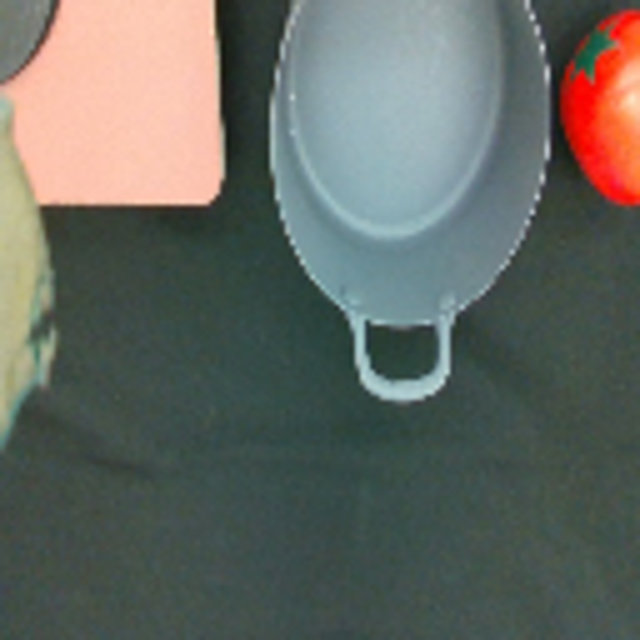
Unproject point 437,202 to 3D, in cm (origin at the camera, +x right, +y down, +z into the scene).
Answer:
(6.4, -5.0, 32.9)

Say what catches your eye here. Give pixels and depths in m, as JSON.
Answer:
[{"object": "tomato", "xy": [602, 102], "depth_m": 0.273}, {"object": "grey pot", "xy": [407, 157], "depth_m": 0.323}]

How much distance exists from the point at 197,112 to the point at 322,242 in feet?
0.247

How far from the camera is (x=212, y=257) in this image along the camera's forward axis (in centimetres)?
34.0

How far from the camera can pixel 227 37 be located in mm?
305

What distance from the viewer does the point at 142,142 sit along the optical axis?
0.285 meters

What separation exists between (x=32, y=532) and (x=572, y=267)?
1.159 feet

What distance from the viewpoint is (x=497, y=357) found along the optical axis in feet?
1.193

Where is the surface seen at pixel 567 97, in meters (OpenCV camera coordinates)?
(0.116, -0.080, 0.288)

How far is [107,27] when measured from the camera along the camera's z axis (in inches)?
10.59

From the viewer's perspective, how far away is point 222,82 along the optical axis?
1.020 feet

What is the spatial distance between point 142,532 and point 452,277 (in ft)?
0.777

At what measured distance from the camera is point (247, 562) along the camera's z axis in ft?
1.335

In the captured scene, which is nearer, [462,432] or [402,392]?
[402,392]

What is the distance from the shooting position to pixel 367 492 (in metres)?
0.392

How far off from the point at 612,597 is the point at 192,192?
1.145 ft
